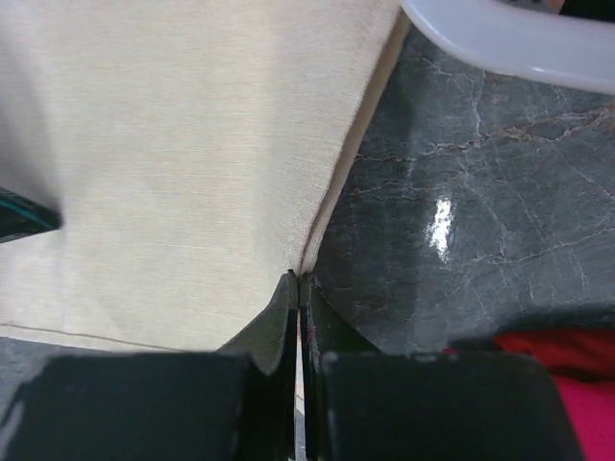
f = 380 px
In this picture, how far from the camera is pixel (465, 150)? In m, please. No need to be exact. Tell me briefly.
The camera is separated from pixel (465, 150) by 0.19 metres.
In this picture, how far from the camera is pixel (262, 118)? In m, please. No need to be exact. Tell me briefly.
The camera is separated from pixel (262, 118) by 0.21 metres.
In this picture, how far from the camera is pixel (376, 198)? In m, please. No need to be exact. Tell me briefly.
The camera is separated from pixel (376, 198) by 0.21 metres.
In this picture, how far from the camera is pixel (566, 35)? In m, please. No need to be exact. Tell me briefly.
The camera is separated from pixel (566, 35) by 0.08 metres.
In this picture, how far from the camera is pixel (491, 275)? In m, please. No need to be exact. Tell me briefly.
The camera is separated from pixel (491, 275) by 0.20 metres.
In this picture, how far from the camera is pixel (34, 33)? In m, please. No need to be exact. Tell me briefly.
The camera is separated from pixel (34, 33) by 0.23 metres.
